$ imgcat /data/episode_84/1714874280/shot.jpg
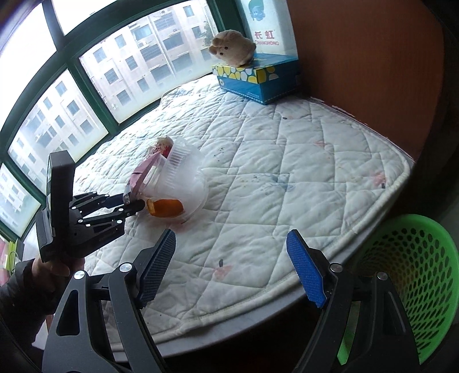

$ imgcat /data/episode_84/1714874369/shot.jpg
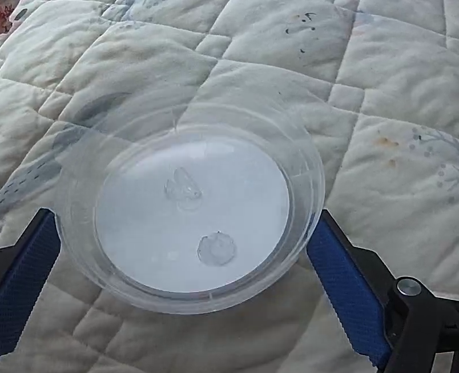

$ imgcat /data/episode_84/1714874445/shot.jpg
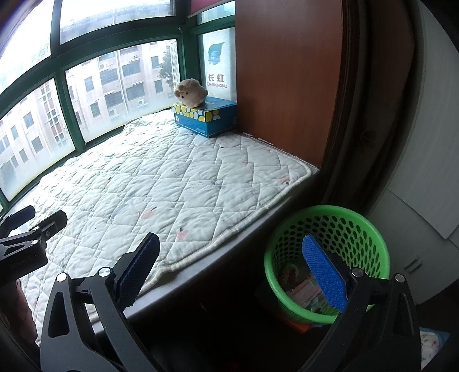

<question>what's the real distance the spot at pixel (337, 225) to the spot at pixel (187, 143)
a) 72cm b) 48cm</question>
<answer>b</answer>
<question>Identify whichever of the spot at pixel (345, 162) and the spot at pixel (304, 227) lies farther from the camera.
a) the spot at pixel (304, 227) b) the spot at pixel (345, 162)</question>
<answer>b</answer>
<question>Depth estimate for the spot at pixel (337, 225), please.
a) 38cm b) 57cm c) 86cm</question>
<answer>a</answer>
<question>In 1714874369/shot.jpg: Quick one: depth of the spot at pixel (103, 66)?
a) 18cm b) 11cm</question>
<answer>a</answer>
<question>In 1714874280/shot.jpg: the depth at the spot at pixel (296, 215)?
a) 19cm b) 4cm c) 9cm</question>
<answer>a</answer>
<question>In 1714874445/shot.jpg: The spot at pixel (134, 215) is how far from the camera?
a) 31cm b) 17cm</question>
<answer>a</answer>
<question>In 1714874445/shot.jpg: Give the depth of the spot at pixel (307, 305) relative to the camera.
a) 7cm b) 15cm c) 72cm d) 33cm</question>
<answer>d</answer>
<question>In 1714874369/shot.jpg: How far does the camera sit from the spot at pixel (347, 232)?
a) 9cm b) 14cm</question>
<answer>b</answer>
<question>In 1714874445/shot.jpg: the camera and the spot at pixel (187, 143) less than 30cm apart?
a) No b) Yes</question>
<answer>a</answer>
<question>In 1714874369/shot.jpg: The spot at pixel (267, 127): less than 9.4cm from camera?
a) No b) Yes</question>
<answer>a</answer>
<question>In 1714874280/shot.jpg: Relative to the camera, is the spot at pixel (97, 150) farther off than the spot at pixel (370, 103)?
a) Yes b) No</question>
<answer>a</answer>
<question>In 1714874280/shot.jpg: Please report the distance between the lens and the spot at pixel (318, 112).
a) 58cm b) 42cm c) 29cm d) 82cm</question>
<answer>c</answer>
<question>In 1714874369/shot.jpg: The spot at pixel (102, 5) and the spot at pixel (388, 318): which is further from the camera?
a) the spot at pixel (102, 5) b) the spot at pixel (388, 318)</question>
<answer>a</answer>
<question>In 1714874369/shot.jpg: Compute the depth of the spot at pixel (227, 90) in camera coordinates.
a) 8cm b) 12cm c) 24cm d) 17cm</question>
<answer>d</answer>
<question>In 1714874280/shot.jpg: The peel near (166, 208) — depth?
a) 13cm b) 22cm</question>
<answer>b</answer>
